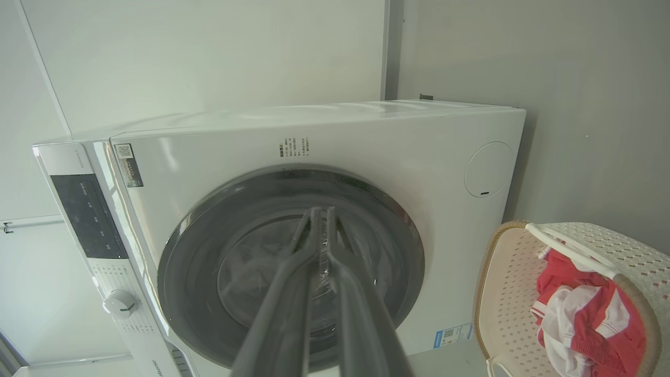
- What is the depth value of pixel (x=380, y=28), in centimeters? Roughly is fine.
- 88 centimeters
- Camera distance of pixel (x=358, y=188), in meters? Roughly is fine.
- 0.42 meters
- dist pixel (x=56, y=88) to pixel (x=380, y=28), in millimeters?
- 1106 millimeters
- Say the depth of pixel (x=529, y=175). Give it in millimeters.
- 498 millimeters
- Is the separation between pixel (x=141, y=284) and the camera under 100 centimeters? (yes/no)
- yes
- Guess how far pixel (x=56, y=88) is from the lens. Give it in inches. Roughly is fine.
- 31 inches
